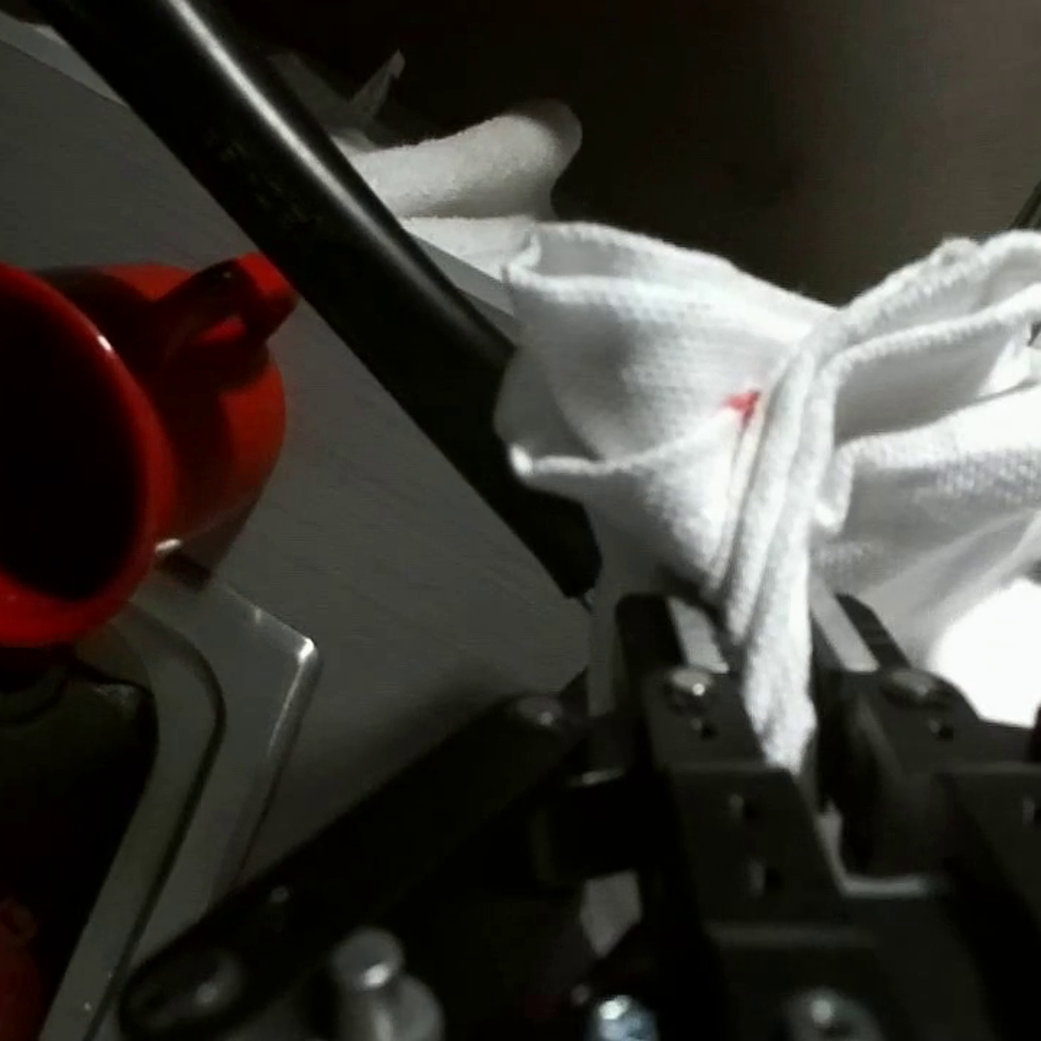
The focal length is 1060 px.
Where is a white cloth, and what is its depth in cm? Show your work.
Position in the image: (784, 438)
Opposite edges: (601, 541), (1037, 234)
Size in pixels = √((1037 - 601)² + (541 - 234)²) = 533 px
True size ≈ 7.6 cm
Depth = focal length × true size / size in pixels = 1060 × 7.6 / 533 = 15.1 cm
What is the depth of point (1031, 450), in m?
0.150
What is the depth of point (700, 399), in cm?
15.1
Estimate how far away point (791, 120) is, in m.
1.182
